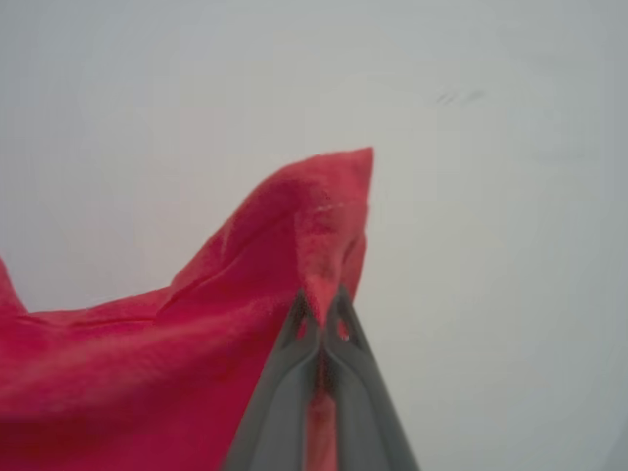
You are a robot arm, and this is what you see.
Q: Is pixel (x=531, y=196) more than 600 millimetres from where the picture was taken?
A: no
Q: I want to know how far pixel (x=372, y=109) is from the camera. [millimetres]
A: 376 millimetres
Q: Depth to pixel (x=390, y=48), please. [millimetres]
A: 369 millimetres
Q: the depth at pixel (x=288, y=36) in millimetres?
A: 385 millimetres
